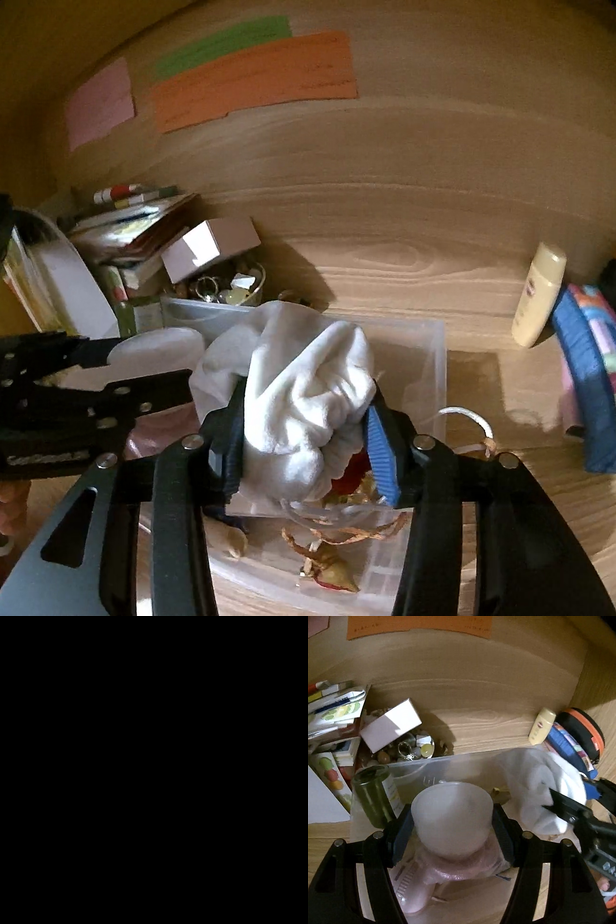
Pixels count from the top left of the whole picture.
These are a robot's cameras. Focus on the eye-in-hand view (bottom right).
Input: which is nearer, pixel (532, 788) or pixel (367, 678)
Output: Out of pixel (532, 788) and pixel (367, 678), closest to the camera is pixel (532, 788).
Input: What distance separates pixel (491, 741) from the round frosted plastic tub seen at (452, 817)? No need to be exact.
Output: Pixel (491, 741) and the round frosted plastic tub seen at (452, 817) sit about 0.26 m from each other.
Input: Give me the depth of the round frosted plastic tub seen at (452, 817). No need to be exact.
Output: From where the picture was taken, the round frosted plastic tub seen at (452, 817) is about 0.10 m away.
